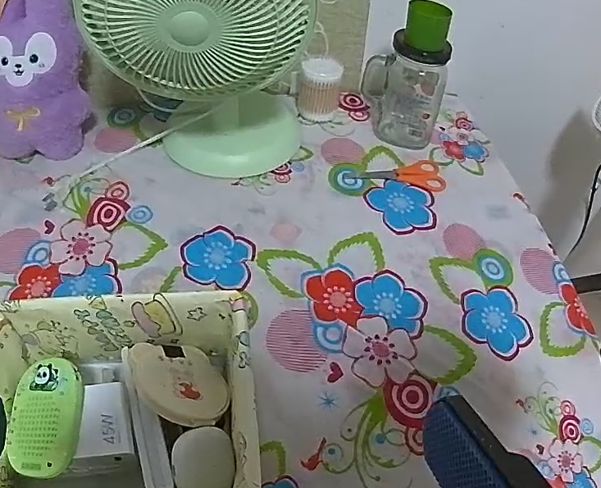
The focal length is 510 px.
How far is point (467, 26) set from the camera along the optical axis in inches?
26.83

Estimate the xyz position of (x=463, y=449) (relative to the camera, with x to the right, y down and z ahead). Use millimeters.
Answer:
(36, 42, 96)

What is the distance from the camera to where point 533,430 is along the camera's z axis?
403 mm

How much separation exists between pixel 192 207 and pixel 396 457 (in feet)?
1.096

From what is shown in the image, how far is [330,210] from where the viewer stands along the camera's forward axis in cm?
55.7

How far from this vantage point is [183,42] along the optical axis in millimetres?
399

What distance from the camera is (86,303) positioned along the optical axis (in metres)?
0.340

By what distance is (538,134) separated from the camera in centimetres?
87.5

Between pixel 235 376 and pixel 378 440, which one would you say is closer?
pixel 235 376

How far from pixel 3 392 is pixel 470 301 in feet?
1.422

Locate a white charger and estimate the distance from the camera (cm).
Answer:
[108,426], 31.4 cm

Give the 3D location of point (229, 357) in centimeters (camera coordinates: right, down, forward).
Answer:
(-5.4, 8.7, 37.8)

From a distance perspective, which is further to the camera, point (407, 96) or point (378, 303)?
point (407, 96)

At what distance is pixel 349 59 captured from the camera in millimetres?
691

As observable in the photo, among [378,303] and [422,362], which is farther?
[378,303]

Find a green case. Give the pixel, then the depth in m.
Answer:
(43,417), 0.307 m

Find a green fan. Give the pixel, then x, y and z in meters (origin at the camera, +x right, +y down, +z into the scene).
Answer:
[198, 28], at (-0.080, -0.181, 0.388)

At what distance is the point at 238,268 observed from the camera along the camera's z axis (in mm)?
493

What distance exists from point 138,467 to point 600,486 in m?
0.408

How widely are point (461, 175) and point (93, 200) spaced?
45.2 cm
